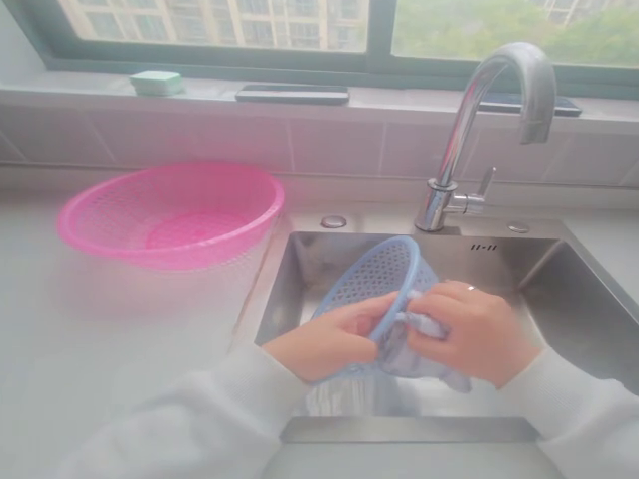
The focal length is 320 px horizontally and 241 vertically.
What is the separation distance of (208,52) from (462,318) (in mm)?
730

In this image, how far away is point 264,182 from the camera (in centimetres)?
57.4

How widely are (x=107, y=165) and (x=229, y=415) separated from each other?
573 millimetres

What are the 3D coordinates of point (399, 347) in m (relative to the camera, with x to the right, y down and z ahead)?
(0.075, 0.132, 0.298)

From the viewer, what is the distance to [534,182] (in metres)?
0.510

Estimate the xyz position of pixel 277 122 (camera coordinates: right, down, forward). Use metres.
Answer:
(-0.063, -0.241, 0.491)

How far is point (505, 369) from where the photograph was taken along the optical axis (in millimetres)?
255

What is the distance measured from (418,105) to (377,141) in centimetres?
9.3

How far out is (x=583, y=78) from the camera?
0.489 meters

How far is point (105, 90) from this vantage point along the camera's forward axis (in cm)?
50.8

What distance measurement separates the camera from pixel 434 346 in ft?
0.913

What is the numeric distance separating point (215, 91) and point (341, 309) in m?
0.475

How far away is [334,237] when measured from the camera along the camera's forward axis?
1.894 ft

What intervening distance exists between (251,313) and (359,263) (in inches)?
8.34

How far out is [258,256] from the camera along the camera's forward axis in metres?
0.484

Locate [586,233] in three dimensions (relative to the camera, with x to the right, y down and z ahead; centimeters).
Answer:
(51.4, -1.5, 54.5)

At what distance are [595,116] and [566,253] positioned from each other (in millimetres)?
292

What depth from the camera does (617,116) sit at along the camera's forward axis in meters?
0.416
